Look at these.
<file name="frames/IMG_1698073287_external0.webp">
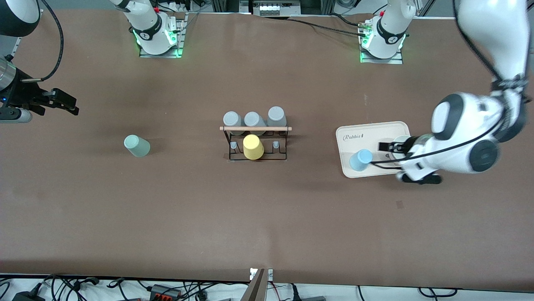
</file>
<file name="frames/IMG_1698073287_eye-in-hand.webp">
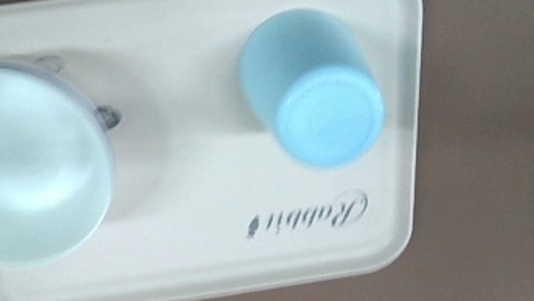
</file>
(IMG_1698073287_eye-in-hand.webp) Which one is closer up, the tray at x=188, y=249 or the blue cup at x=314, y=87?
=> The blue cup.
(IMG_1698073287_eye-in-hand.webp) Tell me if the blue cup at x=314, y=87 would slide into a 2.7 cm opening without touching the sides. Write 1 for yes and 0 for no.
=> 0
